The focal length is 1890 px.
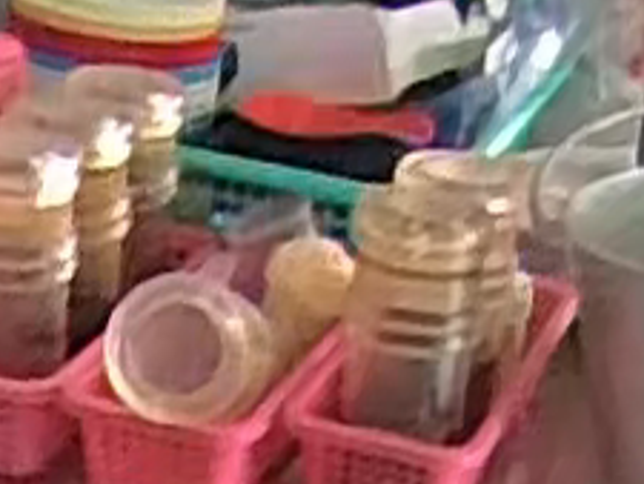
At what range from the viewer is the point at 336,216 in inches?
36.34

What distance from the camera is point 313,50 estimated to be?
106.2 centimetres

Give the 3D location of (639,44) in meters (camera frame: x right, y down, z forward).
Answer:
(0.200, -0.124, 1.190)

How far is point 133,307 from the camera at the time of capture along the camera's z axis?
751 mm

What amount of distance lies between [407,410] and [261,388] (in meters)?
0.063

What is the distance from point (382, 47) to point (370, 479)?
34.6 centimetres

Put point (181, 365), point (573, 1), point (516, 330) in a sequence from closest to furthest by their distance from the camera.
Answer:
point (181, 365) → point (516, 330) → point (573, 1)

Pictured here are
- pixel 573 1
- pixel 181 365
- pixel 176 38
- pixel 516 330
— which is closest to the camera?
pixel 181 365

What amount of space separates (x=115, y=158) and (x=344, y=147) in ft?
0.548

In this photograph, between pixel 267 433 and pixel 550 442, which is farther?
pixel 550 442

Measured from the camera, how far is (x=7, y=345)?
0.838 meters

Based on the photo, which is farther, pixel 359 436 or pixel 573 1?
pixel 573 1

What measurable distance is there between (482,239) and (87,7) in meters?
0.295

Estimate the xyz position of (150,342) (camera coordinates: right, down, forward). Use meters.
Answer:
(-0.068, 0.040, 0.752)

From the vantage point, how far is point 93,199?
852mm

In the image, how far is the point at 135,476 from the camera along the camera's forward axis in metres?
0.786

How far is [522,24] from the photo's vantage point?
1133mm

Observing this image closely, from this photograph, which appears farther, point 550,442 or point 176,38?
point 176,38

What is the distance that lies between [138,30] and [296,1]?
15.6 cm

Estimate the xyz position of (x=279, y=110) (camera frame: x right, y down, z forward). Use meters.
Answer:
(-0.023, -0.071, 1.034)

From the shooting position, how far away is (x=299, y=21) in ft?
3.561

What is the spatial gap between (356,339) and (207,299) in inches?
2.52

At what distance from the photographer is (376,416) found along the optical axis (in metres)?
0.785
